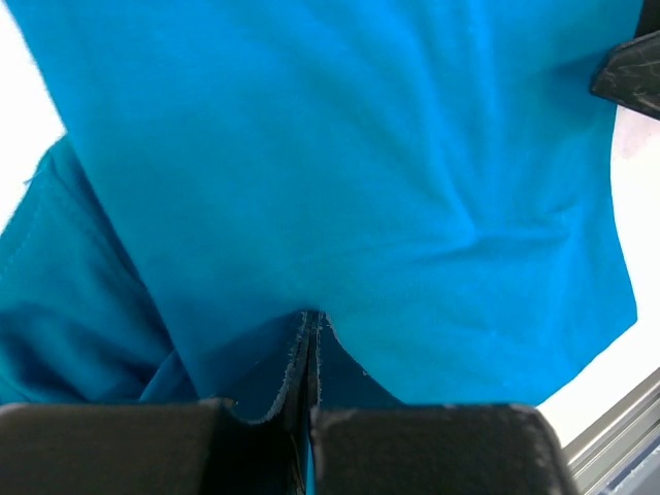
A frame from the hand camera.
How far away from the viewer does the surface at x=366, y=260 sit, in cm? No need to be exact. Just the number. 15
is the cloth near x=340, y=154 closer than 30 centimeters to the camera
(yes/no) yes
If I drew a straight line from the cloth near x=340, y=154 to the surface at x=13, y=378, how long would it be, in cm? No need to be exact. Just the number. 12
